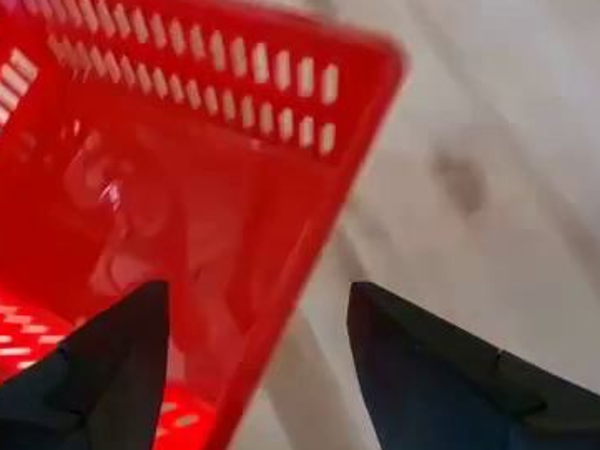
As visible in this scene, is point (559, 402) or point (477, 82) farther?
point (477, 82)

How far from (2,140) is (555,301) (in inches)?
10.24

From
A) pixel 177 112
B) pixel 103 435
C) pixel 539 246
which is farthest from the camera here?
pixel 539 246

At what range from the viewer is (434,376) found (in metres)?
0.08

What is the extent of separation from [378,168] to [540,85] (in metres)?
0.08

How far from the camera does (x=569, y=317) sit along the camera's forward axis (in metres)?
0.26

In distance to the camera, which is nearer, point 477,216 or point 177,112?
point 177,112

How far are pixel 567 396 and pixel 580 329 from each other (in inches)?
8.43

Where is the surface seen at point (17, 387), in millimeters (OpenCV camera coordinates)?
(-33, 19, 59)

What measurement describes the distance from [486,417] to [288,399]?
0.847 ft

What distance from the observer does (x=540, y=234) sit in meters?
0.27

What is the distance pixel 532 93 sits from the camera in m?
0.27

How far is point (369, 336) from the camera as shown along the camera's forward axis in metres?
0.10

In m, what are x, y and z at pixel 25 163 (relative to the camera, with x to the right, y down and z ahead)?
(-0.122, -0.027, 0.224)

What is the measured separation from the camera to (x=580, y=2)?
0.26 m

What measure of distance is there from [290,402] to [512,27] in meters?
0.23

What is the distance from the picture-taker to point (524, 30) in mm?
269

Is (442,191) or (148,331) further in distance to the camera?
(442,191)

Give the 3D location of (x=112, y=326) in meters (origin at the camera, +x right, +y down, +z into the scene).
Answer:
(-0.028, 0.015, 0.078)

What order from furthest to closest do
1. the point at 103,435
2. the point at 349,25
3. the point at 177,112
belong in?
1. the point at 349,25
2. the point at 177,112
3. the point at 103,435

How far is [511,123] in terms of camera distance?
0.27 metres

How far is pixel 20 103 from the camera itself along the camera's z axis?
223mm

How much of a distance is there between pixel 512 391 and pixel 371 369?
1.26 inches
